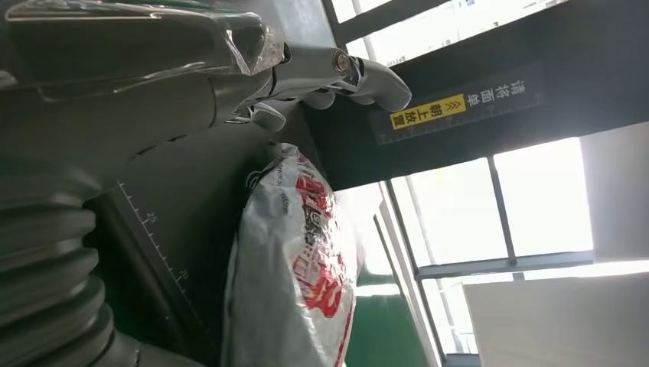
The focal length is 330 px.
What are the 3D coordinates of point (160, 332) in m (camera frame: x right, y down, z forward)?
(-0.108, 0.096, 0.216)

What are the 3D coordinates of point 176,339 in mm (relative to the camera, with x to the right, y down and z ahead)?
(-98, 101, 218)

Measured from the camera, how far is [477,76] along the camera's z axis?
360mm

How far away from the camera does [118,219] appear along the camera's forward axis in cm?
20.0

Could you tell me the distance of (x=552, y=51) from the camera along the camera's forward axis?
33.1cm

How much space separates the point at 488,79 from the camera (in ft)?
1.174

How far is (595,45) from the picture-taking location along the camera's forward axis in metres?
0.319

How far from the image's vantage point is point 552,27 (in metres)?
0.325

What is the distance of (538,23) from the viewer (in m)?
0.328

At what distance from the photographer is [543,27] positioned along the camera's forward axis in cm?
32.8

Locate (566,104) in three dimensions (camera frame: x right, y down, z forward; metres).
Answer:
(0.252, -0.085, 0.341)

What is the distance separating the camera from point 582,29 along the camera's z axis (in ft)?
1.045

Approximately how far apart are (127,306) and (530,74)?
415mm
